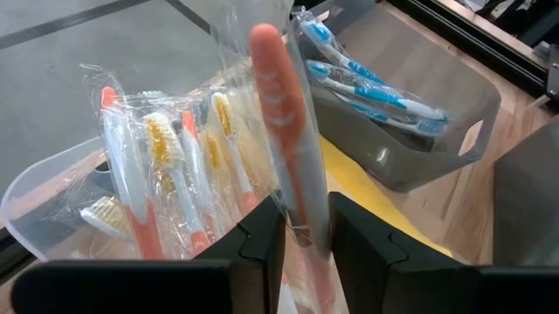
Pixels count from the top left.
For the fingertips to meet the orange toothbrush at <284, 104>, what sideways, vertical and forward/back shift is required? (Unit: cm)
0.9 cm to the left, 4.3 cm up, 1.6 cm back
